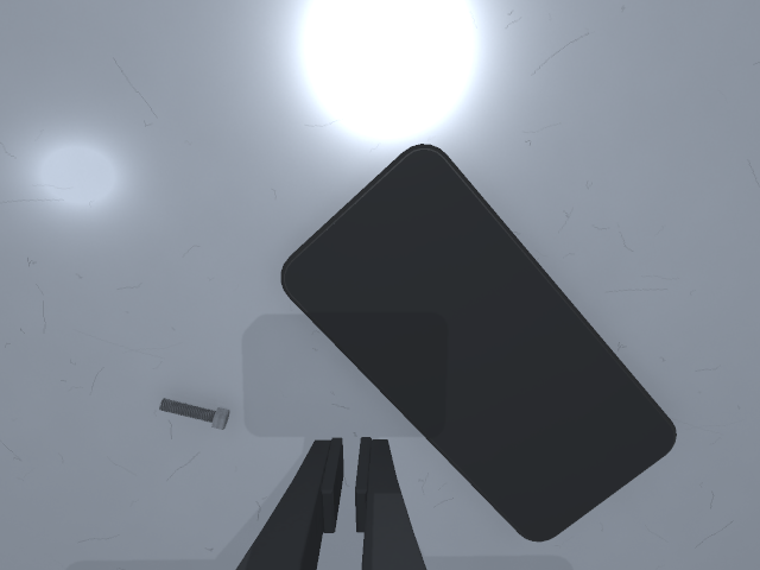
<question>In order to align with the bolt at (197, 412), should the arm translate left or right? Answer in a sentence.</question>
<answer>In this image, the bolt at (197, 412) sits on the gripper's left.</answer>
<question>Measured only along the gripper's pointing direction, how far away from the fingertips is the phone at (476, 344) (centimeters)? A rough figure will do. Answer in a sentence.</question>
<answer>The along-axis distance from the fingertips to the phone at (476, 344) works out to 8 cm.</answer>
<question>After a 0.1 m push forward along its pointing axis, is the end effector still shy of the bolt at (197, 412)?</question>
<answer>no</answer>
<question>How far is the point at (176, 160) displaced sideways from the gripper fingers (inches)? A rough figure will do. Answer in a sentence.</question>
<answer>The sideways correction needed to align the end effector with the point at (176, 160) is 3 in left.</answer>
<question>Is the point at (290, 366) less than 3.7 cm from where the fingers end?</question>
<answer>no</answer>
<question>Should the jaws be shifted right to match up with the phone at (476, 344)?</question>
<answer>yes</answer>
